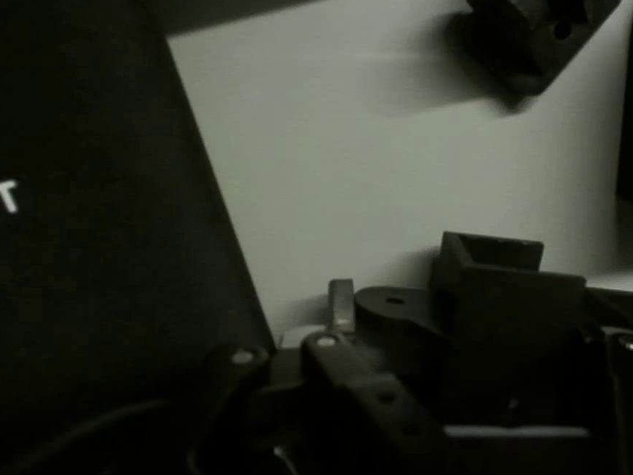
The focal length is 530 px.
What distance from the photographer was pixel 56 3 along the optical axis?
13.2 cm

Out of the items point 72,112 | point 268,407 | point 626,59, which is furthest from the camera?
point 626,59

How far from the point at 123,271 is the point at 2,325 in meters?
0.036

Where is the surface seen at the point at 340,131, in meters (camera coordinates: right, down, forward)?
(0.008, -0.034, 0.170)

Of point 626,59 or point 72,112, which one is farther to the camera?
point 626,59

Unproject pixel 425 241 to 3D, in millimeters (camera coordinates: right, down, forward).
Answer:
(37, 1, 180)

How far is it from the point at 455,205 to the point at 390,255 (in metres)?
0.028

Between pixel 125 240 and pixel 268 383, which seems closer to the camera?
pixel 268 383

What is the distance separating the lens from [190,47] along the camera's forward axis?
162mm

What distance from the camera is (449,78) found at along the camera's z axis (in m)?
0.165

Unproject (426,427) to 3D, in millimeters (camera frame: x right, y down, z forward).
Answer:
(18, 31, 87)

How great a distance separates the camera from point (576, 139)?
0.171 metres

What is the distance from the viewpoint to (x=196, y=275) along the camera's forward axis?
0.160 meters

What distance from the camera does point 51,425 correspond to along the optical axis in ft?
0.534

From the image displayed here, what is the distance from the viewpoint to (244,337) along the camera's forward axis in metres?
0.170

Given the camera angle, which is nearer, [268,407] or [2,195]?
[268,407]

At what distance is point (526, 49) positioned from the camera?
0.145 m

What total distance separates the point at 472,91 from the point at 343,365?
102mm

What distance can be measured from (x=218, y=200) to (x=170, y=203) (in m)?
0.016

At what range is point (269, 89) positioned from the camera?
16.6 cm

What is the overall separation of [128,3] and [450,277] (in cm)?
11.1

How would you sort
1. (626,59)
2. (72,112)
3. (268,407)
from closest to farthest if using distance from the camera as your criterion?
(268,407) < (72,112) < (626,59)

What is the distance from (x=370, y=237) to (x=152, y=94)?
81 millimetres
